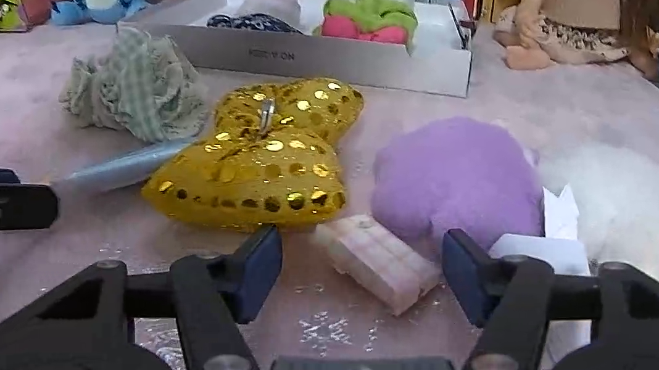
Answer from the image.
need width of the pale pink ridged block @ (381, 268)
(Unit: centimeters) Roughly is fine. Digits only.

2

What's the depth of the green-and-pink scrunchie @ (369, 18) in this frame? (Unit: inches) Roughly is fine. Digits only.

13

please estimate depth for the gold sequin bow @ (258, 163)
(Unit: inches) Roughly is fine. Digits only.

7

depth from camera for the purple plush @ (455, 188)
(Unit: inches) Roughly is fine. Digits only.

7

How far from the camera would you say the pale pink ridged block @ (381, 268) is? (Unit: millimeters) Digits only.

153

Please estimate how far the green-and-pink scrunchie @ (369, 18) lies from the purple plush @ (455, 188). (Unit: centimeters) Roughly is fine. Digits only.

19

